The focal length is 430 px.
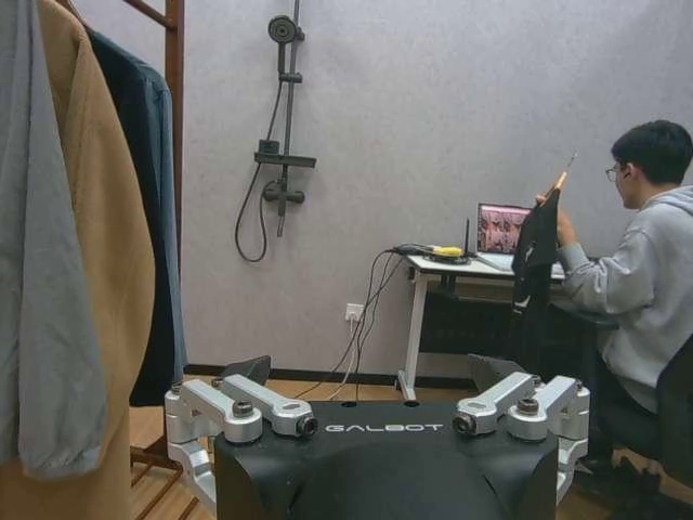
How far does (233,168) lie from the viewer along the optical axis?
6.538ft

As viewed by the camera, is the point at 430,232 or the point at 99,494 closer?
the point at 99,494

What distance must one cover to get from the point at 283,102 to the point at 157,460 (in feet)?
5.011

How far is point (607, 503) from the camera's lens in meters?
1.379

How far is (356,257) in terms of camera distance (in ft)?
6.928

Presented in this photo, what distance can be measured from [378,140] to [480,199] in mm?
578

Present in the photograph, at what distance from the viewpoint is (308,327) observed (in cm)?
216.3

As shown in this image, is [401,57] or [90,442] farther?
[401,57]

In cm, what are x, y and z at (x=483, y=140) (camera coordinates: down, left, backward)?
(-60.5, -64.8, -204.6)

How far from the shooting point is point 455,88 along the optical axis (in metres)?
1.991

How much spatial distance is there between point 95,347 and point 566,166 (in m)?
2.157

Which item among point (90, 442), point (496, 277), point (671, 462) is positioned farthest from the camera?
point (496, 277)

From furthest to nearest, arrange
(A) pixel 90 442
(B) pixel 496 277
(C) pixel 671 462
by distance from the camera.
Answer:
1. (B) pixel 496 277
2. (C) pixel 671 462
3. (A) pixel 90 442

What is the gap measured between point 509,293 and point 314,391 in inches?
40.51

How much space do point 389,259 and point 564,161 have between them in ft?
3.225

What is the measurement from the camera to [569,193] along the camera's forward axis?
210.6 centimetres

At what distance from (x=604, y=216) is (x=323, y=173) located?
4.704ft

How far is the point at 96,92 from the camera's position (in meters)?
0.587

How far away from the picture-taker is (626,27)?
198.8 centimetres

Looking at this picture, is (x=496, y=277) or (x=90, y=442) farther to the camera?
(x=496, y=277)

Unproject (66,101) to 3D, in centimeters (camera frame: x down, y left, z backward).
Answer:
(-22.1, 37.6, -56.7)

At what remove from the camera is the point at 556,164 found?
2.089 meters

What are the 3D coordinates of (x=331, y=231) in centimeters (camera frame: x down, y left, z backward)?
(-17.0, 8.0, -208.0)
